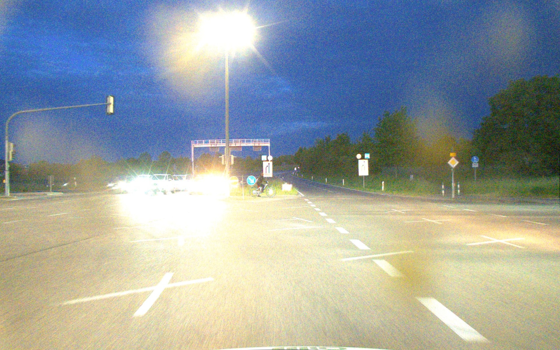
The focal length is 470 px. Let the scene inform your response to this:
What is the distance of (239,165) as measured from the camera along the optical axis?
30528mm

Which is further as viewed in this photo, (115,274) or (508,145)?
(508,145)

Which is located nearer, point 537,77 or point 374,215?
point 374,215

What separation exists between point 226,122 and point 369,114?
33.6 metres

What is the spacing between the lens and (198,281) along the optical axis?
702 cm

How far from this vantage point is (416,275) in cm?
758

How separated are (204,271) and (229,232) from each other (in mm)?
5635

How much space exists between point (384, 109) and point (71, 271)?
5672 centimetres

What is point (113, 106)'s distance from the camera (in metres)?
32.9

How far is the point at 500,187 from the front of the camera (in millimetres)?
37533

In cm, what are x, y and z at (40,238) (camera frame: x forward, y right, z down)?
(1143, -593, 153)

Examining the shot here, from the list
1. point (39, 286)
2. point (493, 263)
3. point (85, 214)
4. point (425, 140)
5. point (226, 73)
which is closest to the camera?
point (39, 286)

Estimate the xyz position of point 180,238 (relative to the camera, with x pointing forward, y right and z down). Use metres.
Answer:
(11.76, -2.61, 1.58)

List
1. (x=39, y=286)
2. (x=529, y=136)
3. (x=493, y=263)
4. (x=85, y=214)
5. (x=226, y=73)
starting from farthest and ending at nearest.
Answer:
(x=529, y=136), (x=226, y=73), (x=85, y=214), (x=493, y=263), (x=39, y=286)

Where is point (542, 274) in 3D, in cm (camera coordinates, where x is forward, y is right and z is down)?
(779, 427, 161)

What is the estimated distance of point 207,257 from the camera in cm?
913

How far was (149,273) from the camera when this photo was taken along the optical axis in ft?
24.4

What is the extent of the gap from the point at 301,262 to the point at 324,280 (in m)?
1.55

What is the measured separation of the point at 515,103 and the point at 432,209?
2819 centimetres

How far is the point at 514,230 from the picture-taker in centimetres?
1404

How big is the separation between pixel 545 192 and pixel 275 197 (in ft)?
65.5

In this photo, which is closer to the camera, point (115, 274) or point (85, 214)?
point (115, 274)

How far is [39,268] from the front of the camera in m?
7.69
